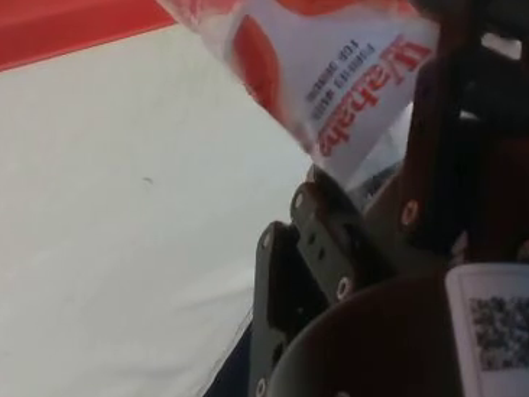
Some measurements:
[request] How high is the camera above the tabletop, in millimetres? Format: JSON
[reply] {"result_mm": 219}
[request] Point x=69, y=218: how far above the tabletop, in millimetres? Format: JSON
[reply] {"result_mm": 0}
